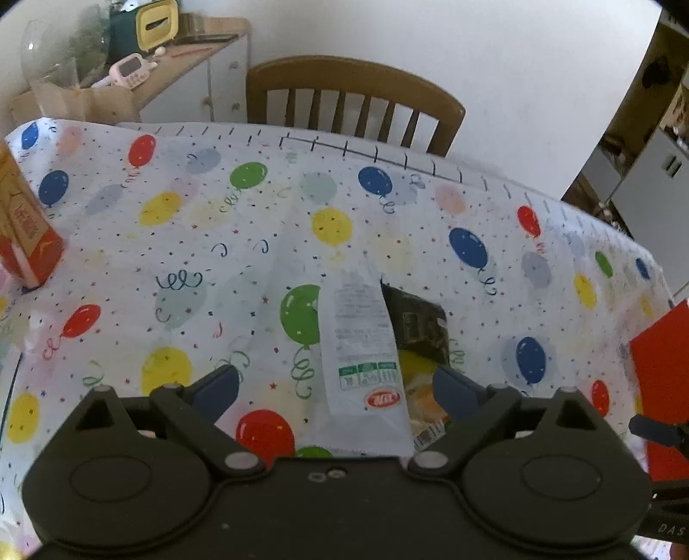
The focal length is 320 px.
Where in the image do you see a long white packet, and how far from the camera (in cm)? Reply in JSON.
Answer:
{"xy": [362, 345], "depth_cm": 18.0}

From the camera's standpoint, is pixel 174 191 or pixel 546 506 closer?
pixel 546 506

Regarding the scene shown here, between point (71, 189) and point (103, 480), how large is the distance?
39.0cm

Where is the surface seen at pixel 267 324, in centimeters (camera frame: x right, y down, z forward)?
(-5.2, 2.2, 22.8)

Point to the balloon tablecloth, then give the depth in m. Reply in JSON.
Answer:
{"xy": [194, 267], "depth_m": 0.248}

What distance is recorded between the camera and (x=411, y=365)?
8.96 inches

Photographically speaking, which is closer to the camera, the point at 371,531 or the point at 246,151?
the point at 371,531

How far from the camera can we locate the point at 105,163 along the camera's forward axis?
29.2 cm

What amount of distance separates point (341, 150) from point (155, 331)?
28.4 centimetres

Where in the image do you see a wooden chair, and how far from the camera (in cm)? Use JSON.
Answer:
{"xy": [355, 77], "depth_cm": 53.9}

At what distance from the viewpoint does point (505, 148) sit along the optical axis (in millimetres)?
957

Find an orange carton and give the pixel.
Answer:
(26,228)

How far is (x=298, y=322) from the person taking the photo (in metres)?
0.237

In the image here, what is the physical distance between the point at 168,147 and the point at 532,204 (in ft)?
1.590

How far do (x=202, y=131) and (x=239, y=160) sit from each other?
8.9 centimetres

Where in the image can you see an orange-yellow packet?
(424, 401)

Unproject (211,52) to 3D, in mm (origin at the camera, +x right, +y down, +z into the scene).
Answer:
(-283, -538, 524)

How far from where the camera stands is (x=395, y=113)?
0.621 m

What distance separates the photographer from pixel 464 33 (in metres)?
0.647

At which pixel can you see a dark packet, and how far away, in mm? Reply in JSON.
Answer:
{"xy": [420, 323], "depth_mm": 212}

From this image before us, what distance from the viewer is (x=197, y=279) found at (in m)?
0.242

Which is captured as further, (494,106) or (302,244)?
(494,106)

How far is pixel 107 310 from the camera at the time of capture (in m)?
0.210
